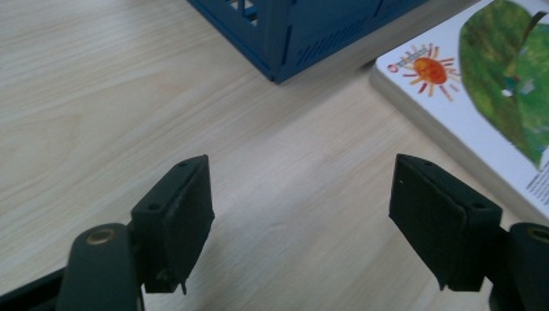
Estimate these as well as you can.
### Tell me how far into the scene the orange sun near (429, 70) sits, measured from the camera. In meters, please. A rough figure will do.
0.18

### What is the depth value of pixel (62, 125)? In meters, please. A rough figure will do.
0.14

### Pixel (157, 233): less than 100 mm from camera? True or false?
True

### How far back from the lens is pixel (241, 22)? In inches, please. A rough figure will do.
6

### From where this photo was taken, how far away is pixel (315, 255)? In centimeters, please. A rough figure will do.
13

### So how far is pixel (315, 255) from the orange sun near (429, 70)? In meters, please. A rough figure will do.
0.14

